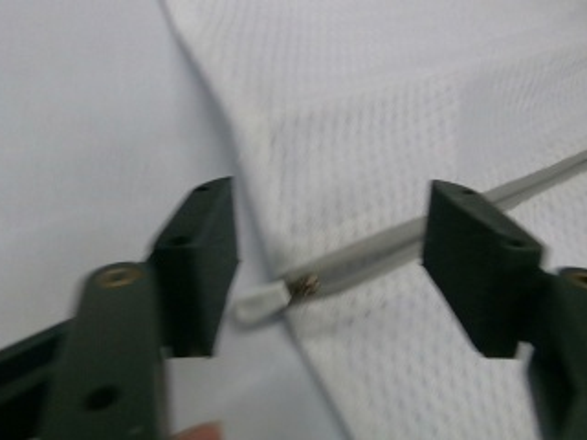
[INFO] which nearer the spot at (254, 59) or the spot at (48, 116): the spot at (48, 116)
[INFO] the spot at (21, 21) depth value: 0.17 m
[INFO] distance from camera to the spot at (364, 57): 0.22 m
[INFO] the spot at (580, 224) depth value: 0.20 m
[INFO] range to the spot at (509, 340): 0.08 m
